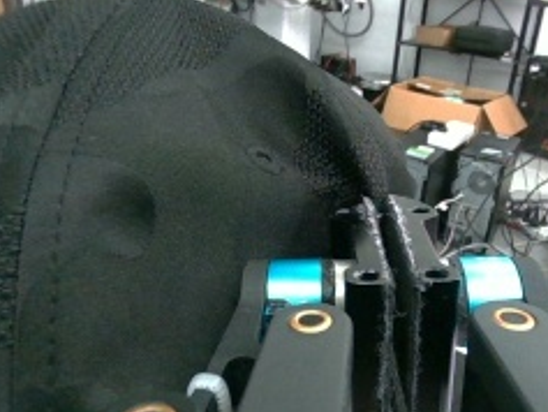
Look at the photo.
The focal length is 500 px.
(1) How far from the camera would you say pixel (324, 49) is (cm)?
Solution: 334.2 cm.
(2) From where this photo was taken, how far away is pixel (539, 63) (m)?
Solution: 2.443 m.
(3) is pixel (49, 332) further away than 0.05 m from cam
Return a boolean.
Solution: True
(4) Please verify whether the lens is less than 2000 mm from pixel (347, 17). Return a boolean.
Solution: False
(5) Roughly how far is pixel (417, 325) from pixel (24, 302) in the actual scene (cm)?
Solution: 6.3 cm.
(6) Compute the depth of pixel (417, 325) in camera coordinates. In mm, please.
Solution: 84 mm.
